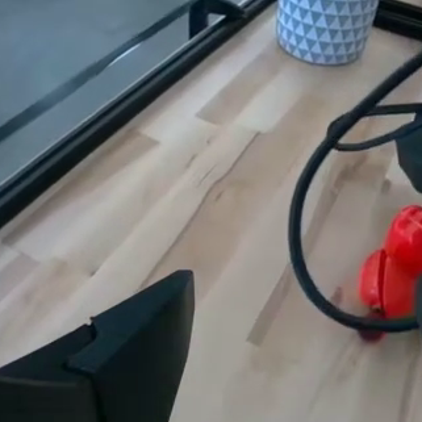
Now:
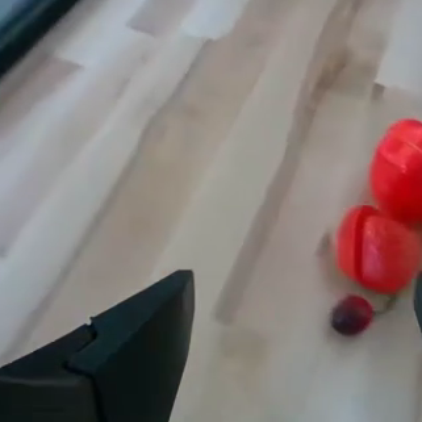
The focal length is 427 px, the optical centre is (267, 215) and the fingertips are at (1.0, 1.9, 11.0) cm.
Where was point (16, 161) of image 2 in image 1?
[106, 206]
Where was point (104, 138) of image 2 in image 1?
[174, 196]
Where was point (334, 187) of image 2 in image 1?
[350, 250]
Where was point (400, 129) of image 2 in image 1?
[409, 212]
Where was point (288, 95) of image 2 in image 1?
[316, 180]
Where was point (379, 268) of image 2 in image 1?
[386, 303]
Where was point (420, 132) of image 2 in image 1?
out of view
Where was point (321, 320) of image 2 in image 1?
[337, 340]
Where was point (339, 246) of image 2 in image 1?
[362, 277]
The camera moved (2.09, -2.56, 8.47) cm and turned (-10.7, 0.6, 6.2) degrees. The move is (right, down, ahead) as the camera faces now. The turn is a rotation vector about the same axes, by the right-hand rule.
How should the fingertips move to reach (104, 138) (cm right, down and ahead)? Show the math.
Same point in image 1: (174, 196)
Lens distortion: small
With the camera's turn undone = (174, 196) rotated by (10.7, -0.6, -6.2) degrees = (161, 125)
Disparity in x = 161 − 104 = 57 px
Pixels from centre = 161 − 267 = -106 px
Depth = (focal length × move right − pixels from centre × move ahead) / disparity = (427 × 2.09 − (-106) × 8.47) / 57 = (892.43 − (-897.82)) / 57 = 1790.25 / 57 = 31.4 cm
Right of the camera = (x − centre x) × depth / focal length = (104 − 267) × 31.4 / 427 = -12.0 cm
Down from the camera = (y − centre y) × depth / focal length = (138 − 215) × 31.4 / 427 = -5.7 cm
Offset = (right, down, depth) − fingertips = (-12.0, -5.7, 31.4) − (1.0, 1.9, 11.0) = (-13.0, -7.6, 20.4) cm
Would closing now pinch that exact spot? no
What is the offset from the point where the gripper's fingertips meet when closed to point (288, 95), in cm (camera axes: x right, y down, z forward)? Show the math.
Same point in image 1: (316, 180)
Lens distortion: small, but the shift is too small to rely on once the turn is undone
Estimated depth ≈ 33.2 cm
Right of the camera = (x − centre x) × depth / focal length = (288 − 267) × 33.2 / 427 = 1.6 cm
Down from the camera = (y − centre y) × depth / focal length = (95 − 215) × 33.2 / 427 = -9.3 cm
Offset = (right, down, depth) − fingertips = (1.6, -9.3, 33.2) − (1.0, 1.9, 11.0) = (0.6, -11.2, 22.2) cm
Would closing now pinch that exact spot? no
